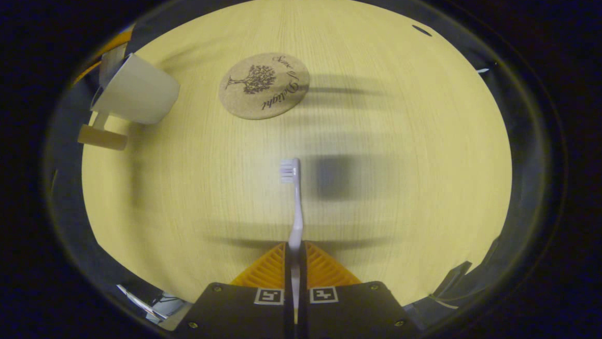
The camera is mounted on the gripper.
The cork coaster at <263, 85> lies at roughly 6 inches from the camera.
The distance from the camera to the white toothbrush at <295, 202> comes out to 5 inches.
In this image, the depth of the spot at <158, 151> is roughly 6 inches.
